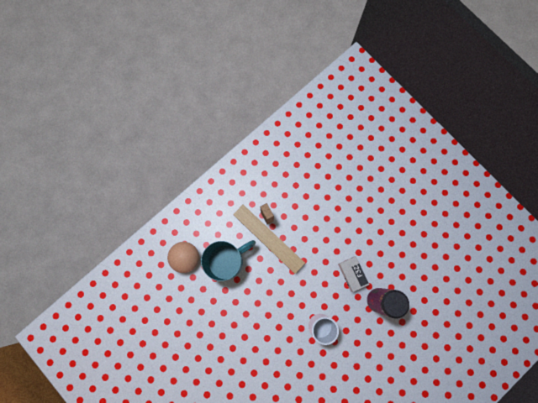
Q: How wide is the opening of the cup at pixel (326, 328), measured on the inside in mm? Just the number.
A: 47
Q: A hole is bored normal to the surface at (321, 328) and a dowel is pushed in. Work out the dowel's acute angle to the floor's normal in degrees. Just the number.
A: 0
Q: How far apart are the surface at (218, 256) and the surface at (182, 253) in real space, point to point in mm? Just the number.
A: 91
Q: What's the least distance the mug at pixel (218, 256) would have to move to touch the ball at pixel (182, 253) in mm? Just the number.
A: 16
